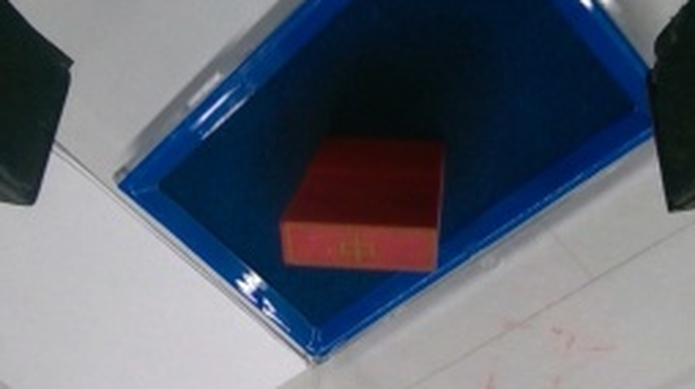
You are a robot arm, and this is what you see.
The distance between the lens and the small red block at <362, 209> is 13 cm.
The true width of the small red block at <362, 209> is 3 cm.
